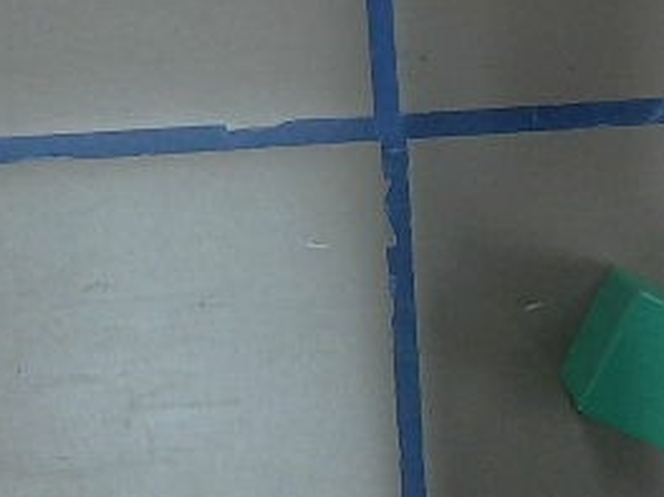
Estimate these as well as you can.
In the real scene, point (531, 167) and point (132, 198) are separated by 6 inches, point to point.
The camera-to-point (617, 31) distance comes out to 17 inches.
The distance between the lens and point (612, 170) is 17 inches.
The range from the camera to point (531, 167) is 17 inches.
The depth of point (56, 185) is 18 inches.
